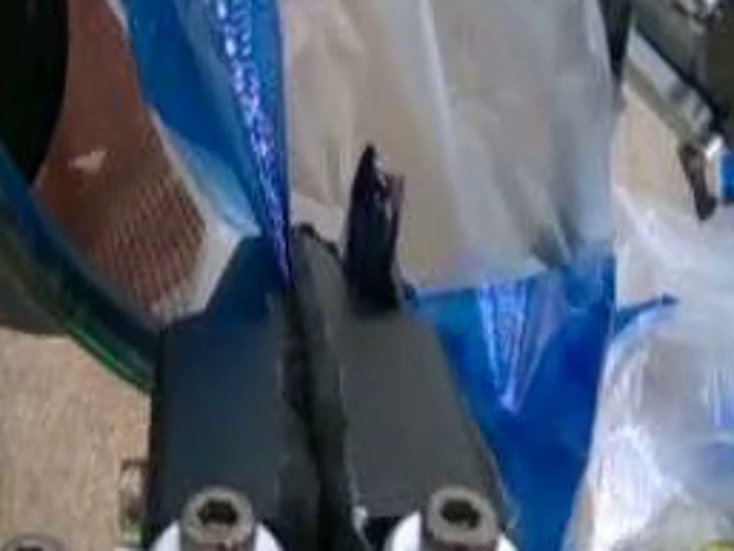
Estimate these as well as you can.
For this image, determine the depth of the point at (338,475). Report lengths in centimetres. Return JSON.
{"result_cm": 10.0}
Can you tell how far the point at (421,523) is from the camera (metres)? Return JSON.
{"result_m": 0.092}
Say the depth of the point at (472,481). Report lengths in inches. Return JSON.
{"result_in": 4.0}
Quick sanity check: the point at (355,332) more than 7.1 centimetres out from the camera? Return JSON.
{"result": true}
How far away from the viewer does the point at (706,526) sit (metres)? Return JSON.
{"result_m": 0.728}
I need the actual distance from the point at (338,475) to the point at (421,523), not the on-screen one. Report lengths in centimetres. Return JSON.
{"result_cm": 1.1}
